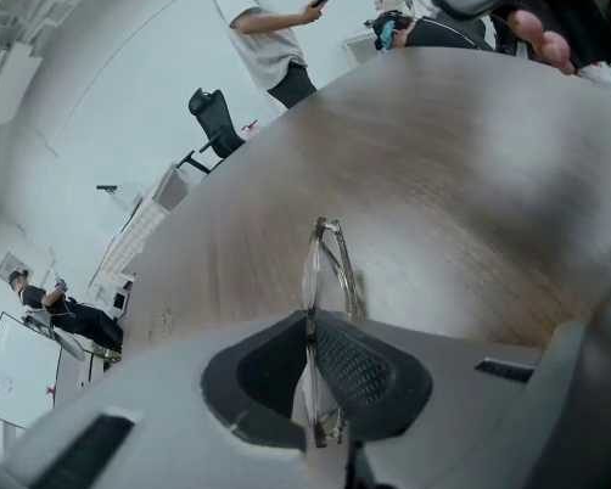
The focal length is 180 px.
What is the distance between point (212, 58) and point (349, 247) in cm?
237.7

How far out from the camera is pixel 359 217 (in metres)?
0.185

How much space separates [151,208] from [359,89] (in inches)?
61.29

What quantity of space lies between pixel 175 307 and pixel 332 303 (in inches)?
10.56

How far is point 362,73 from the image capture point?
39.3 centimetres

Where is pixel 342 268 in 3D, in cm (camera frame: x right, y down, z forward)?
(3.4, 2.2, 16.7)

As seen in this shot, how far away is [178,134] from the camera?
5.245 ft

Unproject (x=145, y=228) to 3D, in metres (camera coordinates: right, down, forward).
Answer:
(-1.312, -0.098, 1.230)

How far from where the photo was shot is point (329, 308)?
160 millimetres

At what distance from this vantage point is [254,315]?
0.190m

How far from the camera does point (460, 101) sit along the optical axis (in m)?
0.180

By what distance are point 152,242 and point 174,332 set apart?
0.422 m

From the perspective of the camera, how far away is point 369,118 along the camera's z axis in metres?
0.261

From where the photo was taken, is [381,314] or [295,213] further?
[295,213]

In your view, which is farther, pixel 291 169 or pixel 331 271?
pixel 291 169

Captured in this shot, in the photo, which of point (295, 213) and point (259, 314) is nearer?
point (259, 314)

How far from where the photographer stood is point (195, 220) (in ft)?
1.270
